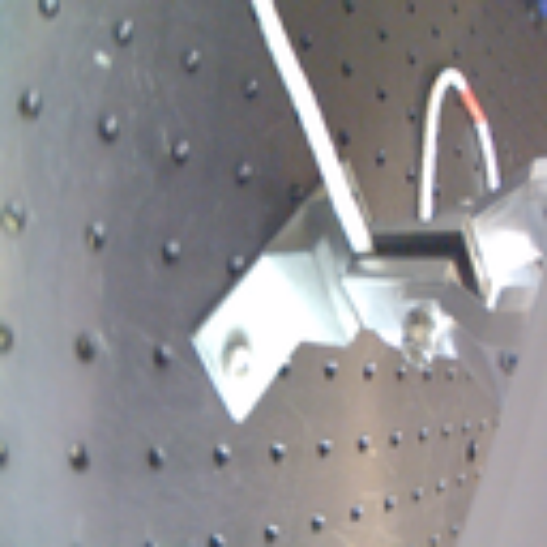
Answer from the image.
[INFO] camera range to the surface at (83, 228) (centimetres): 11.9
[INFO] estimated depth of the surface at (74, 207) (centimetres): 11.8
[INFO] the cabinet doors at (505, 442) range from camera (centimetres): Not in this picture
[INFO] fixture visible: Yes
